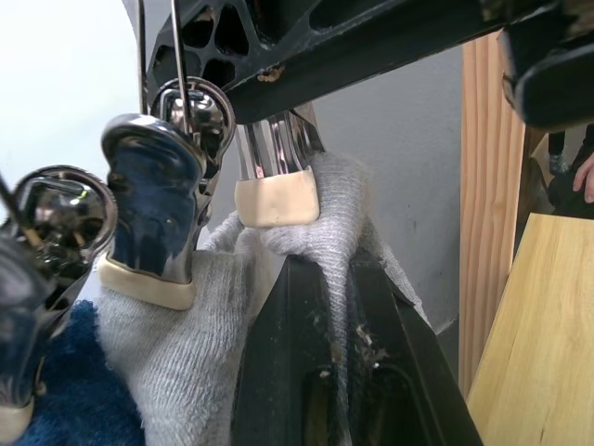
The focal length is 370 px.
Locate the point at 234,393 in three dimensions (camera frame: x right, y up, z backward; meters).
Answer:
(-0.012, -0.036, -0.076)

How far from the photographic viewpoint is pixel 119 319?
0.081 m

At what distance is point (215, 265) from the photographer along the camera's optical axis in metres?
0.083

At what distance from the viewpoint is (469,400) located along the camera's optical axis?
0.243 meters

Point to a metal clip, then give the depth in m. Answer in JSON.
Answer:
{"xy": [276, 171], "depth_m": 0.091}

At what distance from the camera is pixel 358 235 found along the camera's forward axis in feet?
0.281

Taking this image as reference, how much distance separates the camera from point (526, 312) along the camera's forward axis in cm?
29.0

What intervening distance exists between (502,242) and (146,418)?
1.238ft

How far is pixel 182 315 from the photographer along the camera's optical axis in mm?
78

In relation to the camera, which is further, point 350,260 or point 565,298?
point 565,298

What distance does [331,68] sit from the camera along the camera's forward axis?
68 millimetres

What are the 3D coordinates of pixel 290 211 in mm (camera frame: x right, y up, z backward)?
(0, 2, -89)

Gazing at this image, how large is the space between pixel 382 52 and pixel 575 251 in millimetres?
370

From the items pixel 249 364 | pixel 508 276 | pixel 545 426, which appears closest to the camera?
pixel 249 364

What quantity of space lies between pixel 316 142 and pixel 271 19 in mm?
34

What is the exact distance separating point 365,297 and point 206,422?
0.130 feet

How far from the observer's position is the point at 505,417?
23.0cm

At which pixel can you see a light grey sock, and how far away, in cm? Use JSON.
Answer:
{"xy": [339, 199], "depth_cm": 8.9}

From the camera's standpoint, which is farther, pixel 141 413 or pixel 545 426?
pixel 545 426
